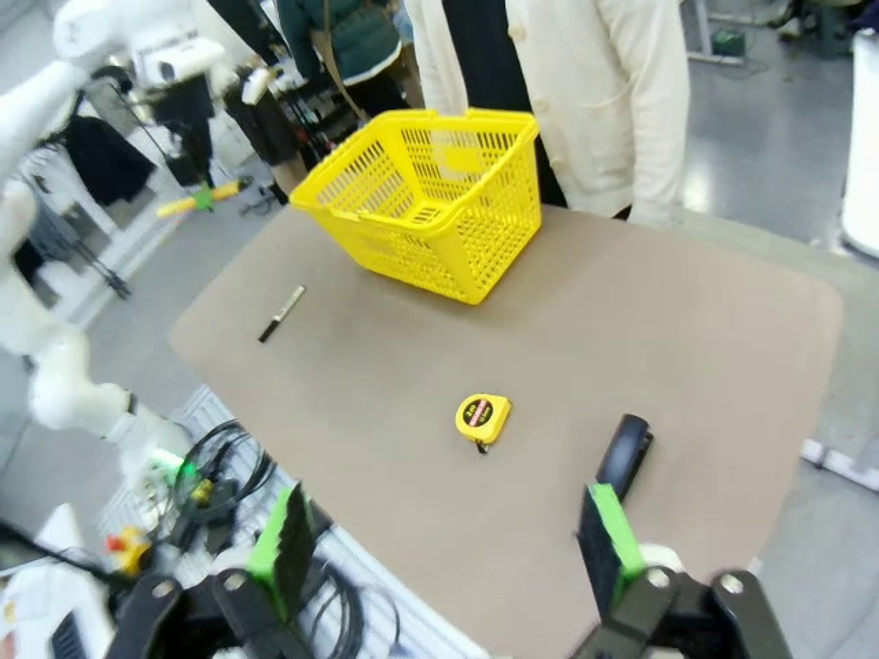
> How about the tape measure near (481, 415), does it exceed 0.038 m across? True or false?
true
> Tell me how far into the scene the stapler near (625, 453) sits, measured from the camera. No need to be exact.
about 45 cm
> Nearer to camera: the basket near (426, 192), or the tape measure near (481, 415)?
the tape measure
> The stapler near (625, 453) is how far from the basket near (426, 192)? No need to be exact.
about 62 cm
